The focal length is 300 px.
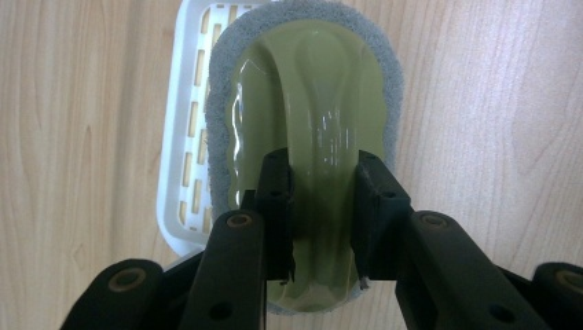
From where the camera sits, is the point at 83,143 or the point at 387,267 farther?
the point at 83,143

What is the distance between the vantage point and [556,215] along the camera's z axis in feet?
0.500

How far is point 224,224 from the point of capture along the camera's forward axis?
2.83 inches

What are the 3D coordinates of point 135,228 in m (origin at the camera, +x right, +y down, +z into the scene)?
(-0.115, 0.047, 0.218)

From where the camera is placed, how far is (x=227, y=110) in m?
0.111

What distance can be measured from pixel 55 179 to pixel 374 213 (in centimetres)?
26.1

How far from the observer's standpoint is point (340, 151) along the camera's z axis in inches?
3.61

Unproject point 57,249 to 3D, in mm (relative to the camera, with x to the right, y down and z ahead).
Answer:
(-190, 68, 239)

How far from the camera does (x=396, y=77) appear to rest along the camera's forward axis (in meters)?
0.123

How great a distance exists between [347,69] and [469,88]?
10.0 centimetres

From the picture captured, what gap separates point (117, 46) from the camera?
0.692ft

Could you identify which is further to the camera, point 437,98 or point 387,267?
point 437,98

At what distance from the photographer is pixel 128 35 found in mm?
208

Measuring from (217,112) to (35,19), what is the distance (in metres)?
0.220

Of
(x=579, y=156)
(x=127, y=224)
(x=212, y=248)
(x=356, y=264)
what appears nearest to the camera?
(x=212, y=248)

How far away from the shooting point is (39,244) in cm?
24.3

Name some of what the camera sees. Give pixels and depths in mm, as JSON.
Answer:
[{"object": "white slotted tray", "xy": [182, 171], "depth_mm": 190}, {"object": "scrubber", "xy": [310, 103], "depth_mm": 92}]

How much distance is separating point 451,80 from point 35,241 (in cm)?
32.8
